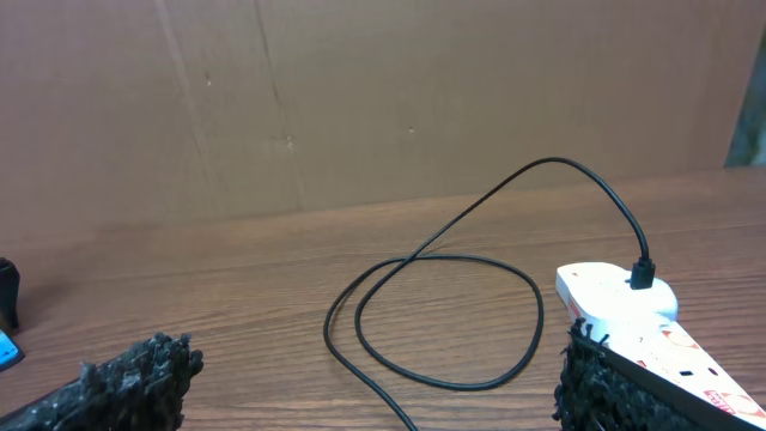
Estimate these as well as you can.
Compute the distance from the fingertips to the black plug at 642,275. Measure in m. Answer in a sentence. The gap from the gripper tips to the black plug at 642,275 is around 0.268 meters.
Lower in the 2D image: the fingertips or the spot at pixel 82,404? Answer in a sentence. The spot at pixel 82,404 is lower in the 2D image.
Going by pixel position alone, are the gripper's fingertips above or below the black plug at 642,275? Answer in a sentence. The gripper's fingertips appear below the black plug at 642,275 in the photo.
